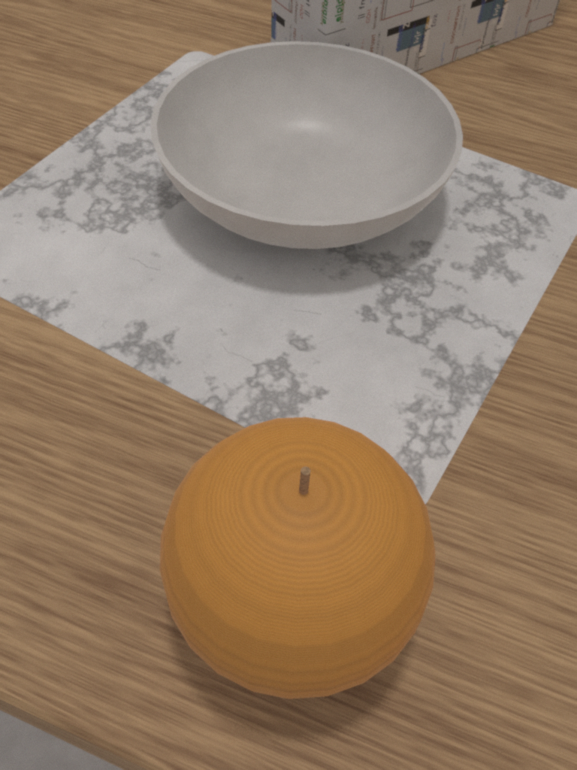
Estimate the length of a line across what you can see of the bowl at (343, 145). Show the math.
Real size ≈ 14.3 cm
Edges: (153, 145), (461, 145)
Size in the image = 461 - 153 = 308 px
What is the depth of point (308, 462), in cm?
20.5
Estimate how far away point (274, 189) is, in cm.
38.6
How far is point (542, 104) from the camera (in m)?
0.451
